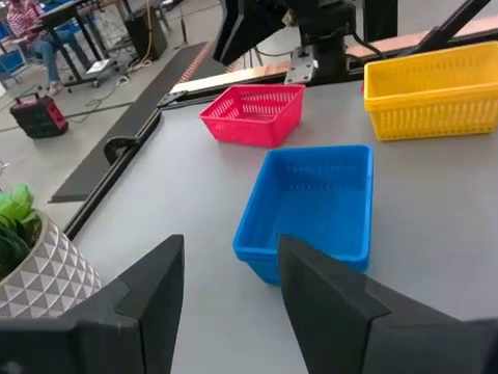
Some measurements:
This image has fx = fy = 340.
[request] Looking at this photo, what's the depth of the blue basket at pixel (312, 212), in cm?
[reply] approx. 39.9 centimeters
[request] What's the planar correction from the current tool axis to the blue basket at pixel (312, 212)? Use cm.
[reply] right 12.1 centimeters, down 10.5 centimeters
